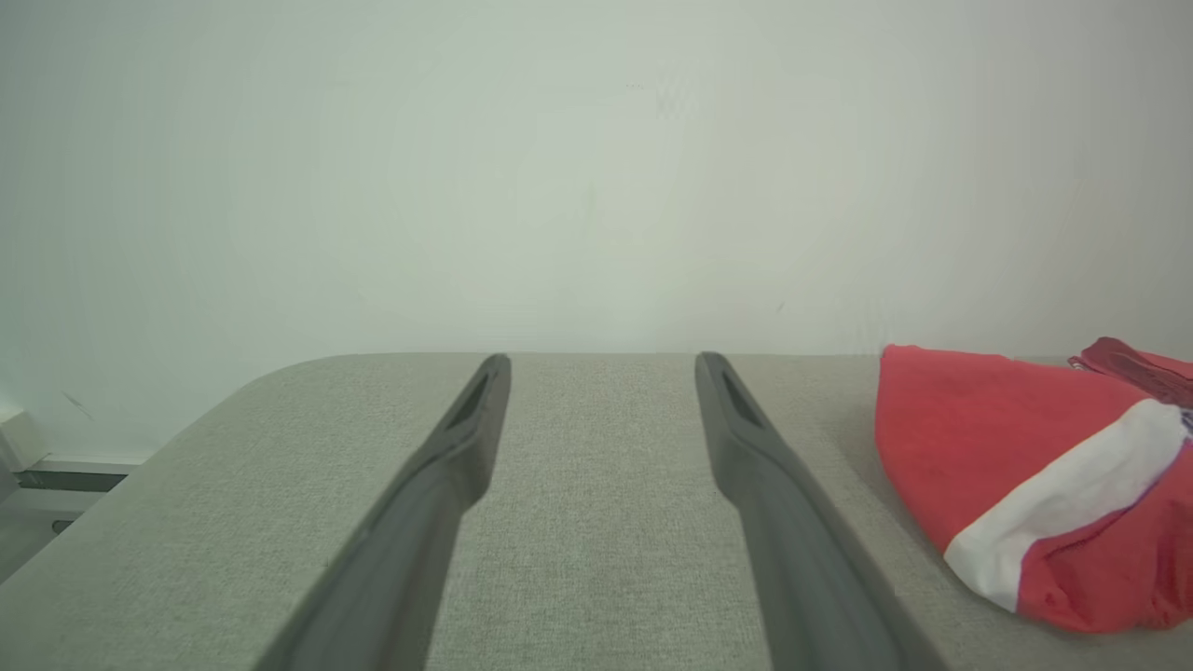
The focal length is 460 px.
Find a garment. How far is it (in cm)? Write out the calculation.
Position in the image: (1024, 467)
Endpoints: (1033, 363), (1033, 619)
Span in pixels = 619 - 363 = 256 px
Physical span ≈ 13.7 cm
Distance = focal length * physical span / span in pixels = 460 * 13.7 / 256 = 24.6 cm
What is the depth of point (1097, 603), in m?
0.20
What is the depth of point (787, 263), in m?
0.60
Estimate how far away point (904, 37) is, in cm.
50.3
